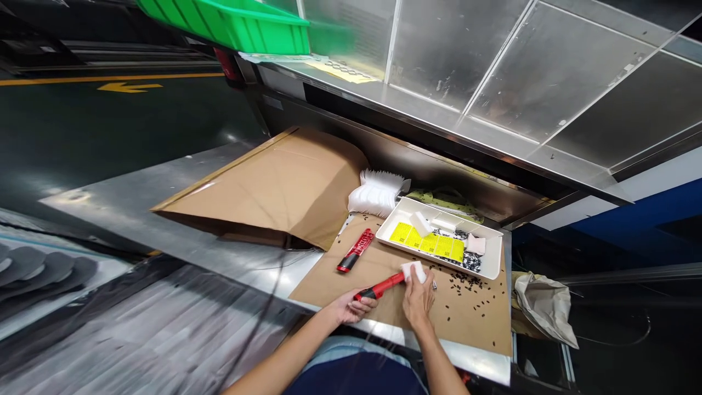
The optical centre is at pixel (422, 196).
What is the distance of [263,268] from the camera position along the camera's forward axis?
1.397ft

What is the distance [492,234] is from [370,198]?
442 mm

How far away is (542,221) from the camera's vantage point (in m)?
0.689

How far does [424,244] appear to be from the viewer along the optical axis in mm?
580

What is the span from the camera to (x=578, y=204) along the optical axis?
1.943 ft

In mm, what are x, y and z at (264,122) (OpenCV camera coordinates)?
(-613, -379, 694)

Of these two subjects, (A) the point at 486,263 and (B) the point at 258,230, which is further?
(A) the point at 486,263

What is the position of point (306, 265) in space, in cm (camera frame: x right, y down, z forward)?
(-29.5, 23.4, 45.4)

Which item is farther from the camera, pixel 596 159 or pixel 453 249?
pixel 453 249

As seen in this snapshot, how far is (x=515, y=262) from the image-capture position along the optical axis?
1321mm

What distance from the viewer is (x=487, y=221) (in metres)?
0.782

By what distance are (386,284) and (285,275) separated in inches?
9.63

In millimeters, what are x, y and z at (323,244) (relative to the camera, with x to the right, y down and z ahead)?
(-263, 167, 472)

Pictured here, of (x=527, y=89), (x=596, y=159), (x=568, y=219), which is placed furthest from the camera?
(x=568, y=219)

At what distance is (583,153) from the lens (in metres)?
0.442

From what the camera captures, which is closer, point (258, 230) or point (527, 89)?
point (527, 89)

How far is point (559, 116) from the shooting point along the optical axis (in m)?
0.388

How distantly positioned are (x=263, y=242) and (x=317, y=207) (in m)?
0.200

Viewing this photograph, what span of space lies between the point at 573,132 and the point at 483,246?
48.9cm

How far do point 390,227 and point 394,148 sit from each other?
0.353 meters

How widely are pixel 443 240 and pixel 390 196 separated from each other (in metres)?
0.265

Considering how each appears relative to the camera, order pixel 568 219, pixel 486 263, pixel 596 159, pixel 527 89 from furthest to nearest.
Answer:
pixel 568 219 > pixel 486 263 > pixel 596 159 > pixel 527 89

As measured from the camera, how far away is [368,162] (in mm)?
699
